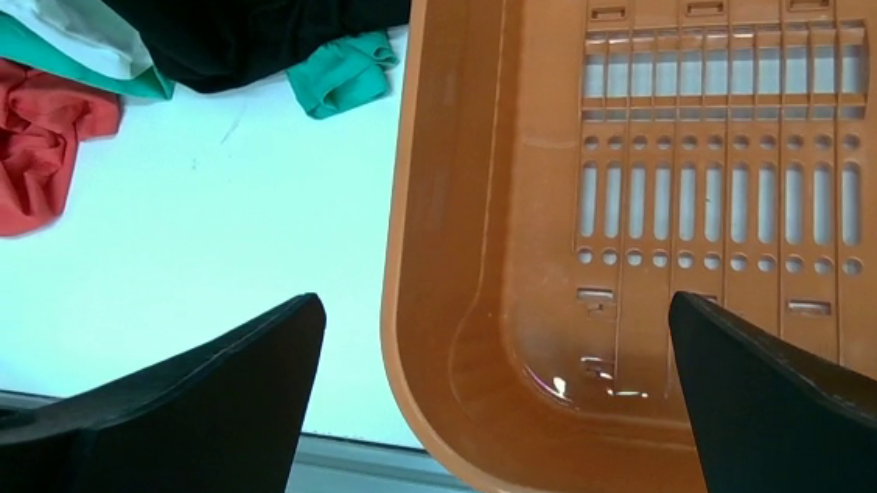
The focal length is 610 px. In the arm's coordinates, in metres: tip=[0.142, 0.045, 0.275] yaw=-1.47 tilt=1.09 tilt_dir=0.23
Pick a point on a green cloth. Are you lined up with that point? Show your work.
Green cloth: at (344, 75)
Where the gripper would land if it went straight down: (593, 337)
Error right in the image ≈ -0.182 m
Error up in the image ≈ 0.199 m
Image right, in the arm's axes = (cos(yaw), sin(yaw)) = (cos(-1.47), sin(-1.47)) = (0.101, -0.995)
Image up, in the arm's axes = (-sin(yaw), cos(yaw)) = (0.995, 0.101)
Move = error right × image right + error up × image up = -0.182 × (0.101, -0.995) + 0.199 × (0.995, 0.101) = (0.180, 0.201) m
Target = tip + move = (0.142, 0.045) + (0.180, 0.201) = (0.322, 0.246) m
Length of the move = √(0.180² + 0.201²) = 0.270 m
Lined up (within 0.02 m)? 0.270 ≥ 0.02, so no
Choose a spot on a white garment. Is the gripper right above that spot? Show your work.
White garment: at (59, 11)
Where the gripper would land if it went straight down: (593, 337)
Error right in the image ≈ -0.334 m
Error up in the image ≈ 0.214 m
Image right, in the arm's axes = (cos(yaw), sin(yaw)) = (cos(-1.47), sin(-1.47)) = (0.101, -0.995)
Image up, in the arm's axes = (-sin(yaw), cos(yaw)) = (0.995, 0.101)
Move = error right × image right + error up × image up = -0.334 × (0.101, -0.995) + 0.214 × (0.995, 0.101) = (0.179, 0.354) m
Target = tip + move = (0.142, 0.045) + (0.179, 0.354) = (0.321, 0.399) m
Length of the move = √(0.179² + 0.354²) = 0.397 m
Lined up (within 0.02 m)? 0.397 ≥ 0.02, so no
